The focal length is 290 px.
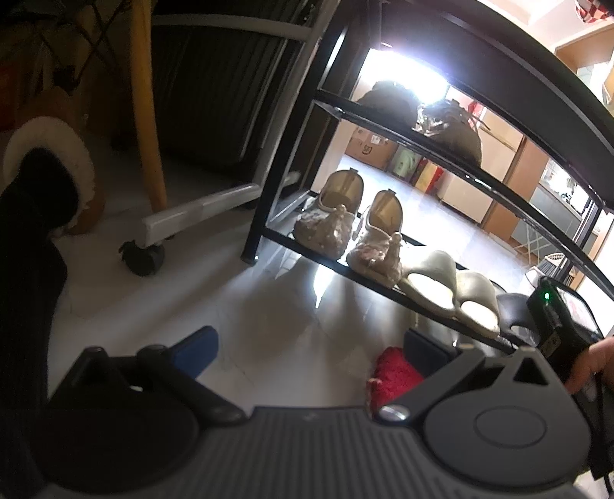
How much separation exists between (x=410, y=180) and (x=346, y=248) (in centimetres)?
276.9

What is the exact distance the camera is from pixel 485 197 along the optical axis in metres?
2.325

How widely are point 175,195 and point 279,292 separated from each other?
0.979 feet

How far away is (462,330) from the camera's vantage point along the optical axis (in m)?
0.385

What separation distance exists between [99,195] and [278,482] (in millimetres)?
402

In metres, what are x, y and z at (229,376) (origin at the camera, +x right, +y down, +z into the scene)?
(-0.073, 0.118, 0.243)

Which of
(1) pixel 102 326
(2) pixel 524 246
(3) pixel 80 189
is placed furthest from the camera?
(2) pixel 524 246

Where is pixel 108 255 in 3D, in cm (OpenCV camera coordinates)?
(-25.8, 0.5, 30.7)

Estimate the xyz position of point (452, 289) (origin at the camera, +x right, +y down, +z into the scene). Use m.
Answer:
(0.231, 0.061, 0.410)

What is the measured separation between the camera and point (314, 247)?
0.370 meters

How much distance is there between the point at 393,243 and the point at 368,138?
8.156 ft

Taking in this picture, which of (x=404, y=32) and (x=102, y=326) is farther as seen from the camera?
(x=404, y=32)

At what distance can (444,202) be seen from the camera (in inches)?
100.22

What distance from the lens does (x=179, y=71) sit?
0.474m

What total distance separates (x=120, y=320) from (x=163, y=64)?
0.548m

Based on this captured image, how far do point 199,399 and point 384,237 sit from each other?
36.3cm

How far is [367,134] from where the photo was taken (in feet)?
8.322

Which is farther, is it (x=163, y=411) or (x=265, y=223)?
(x=265, y=223)

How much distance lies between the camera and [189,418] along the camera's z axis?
53 millimetres

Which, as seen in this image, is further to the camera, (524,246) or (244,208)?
(524,246)

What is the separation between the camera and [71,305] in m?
0.220

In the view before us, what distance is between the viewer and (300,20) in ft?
1.284

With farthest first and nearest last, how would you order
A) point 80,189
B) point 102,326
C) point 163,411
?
point 80,189, point 102,326, point 163,411
